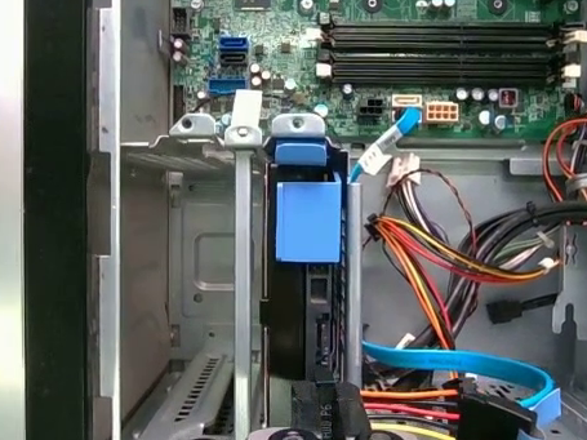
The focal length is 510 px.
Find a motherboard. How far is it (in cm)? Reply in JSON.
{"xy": [351, 5], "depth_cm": 30.3}
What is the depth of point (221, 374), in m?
0.273
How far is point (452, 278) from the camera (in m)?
0.275
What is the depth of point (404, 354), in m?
0.211
